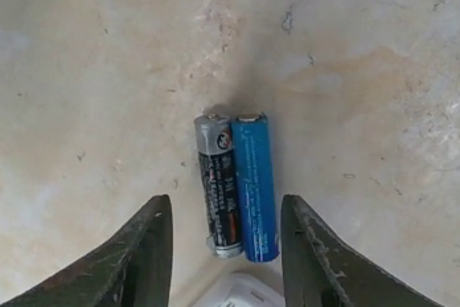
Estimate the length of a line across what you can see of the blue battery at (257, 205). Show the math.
Real size ≈ 4.3 cm
Edge pixels: (249, 116), (262, 261)
Size in pixels = √((262 - 249)² + (261 - 116)²) = 146 px
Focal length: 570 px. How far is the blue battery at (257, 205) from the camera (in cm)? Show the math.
Depth = focal length × real size / size in pixels = 570 × 4.3 / 146 = 16.8 cm
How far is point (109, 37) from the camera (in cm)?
16.3
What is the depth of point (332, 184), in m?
0.165
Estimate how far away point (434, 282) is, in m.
0.169
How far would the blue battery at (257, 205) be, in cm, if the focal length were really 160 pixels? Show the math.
Depth = focal length × real size / size in pixels = 160 × 4.3 / 146 = 4.7 cm
